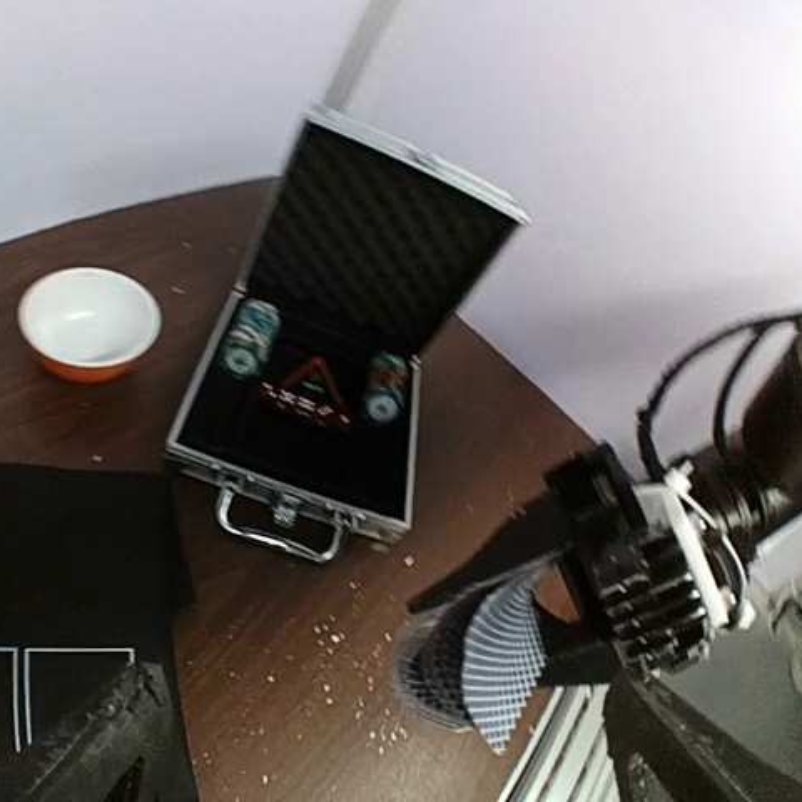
How far is the fanned cards seen at x=492, y=660 from my fingertips?

My estimate: 0.085 m.

